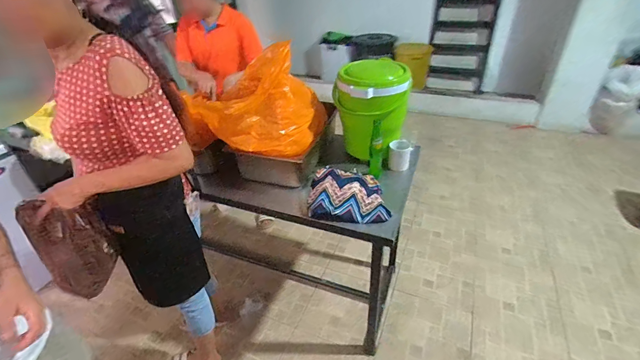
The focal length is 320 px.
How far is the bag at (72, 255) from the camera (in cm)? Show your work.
Endpoints: (32, 199), (92, 298)
Real span ≈ 31.8 cm
Span in the image = √((92 − 32)² + (298 − 199)²) = 116 px
Distance from the camera = focal length × real span ÷ span in the image = 320 × 31.8 ÷ 116 = 87.7 cm
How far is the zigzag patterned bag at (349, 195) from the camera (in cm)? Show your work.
Endpoints: (307, 203), (391, 213)
Real span ≈ 29.6 cm
Span in the image = √((391 − 307)² + (213 − 203)²) = 85 px
Distance from the camera = focal length × real span ÷ span in the image = 320 × 29.6 ÷ 85 = 111.4 cm
